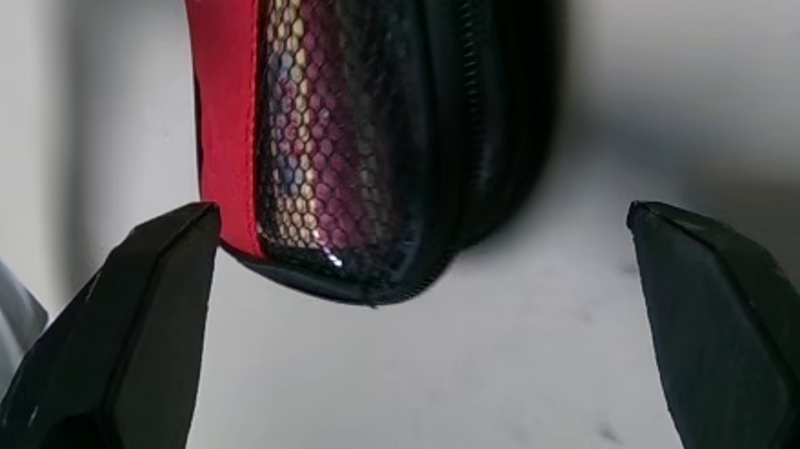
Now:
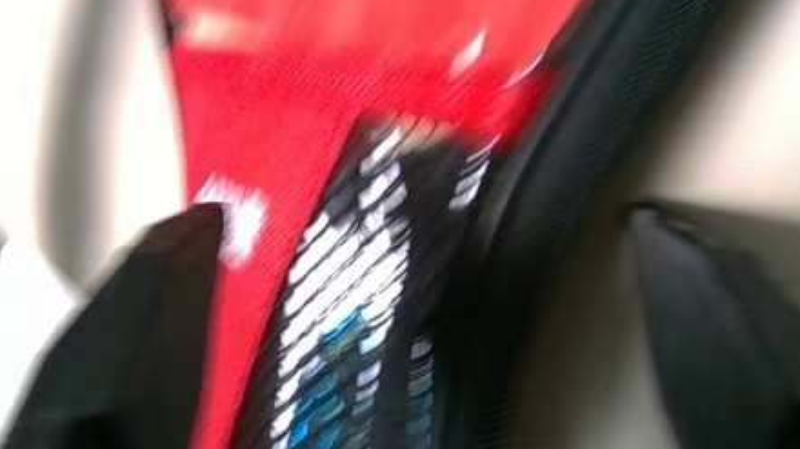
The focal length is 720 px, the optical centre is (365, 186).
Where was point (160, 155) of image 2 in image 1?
hidden
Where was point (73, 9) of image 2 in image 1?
[53, 149]
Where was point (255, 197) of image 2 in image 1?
hidden
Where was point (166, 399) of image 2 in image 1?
on the gripper
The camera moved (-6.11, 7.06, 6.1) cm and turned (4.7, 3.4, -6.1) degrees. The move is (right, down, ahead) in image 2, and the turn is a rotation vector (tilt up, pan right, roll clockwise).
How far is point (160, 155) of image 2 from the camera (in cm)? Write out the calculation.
In image 1: hidden, so can't triangulate
Depth ≈ 24.9 cm
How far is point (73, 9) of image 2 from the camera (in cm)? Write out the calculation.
In image 1: (53, 149)
Lens distortion: small
Without the rotation = (53, 149) rotated by (-4.7, -3.4, 6.1) degrees = (5, 172)
Shift in y = 172 − 9 = 163 px
Pixels from centre = 172 − 186 = -14 px
Depth = (focal length × move down − pixels from centre × move ahead) / shift = (720 × 7.06 − (-14) × 6.1) / 163 = (5083.2 − (-85.4)) / 163 = 5168.6 / 163 = 31.7 cm
